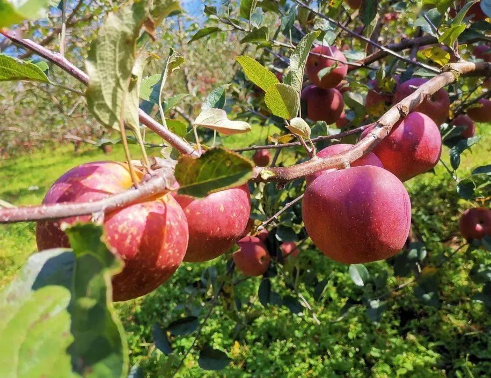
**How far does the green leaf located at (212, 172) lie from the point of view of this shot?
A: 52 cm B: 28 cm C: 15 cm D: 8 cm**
B

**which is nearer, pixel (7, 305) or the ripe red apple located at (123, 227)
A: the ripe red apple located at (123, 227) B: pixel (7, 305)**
B

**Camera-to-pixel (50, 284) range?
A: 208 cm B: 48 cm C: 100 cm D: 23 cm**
D

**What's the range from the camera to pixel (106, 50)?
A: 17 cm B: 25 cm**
B

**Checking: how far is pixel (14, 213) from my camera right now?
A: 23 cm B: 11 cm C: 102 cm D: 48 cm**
A

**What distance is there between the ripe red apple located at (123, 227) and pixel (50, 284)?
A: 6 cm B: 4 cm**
A

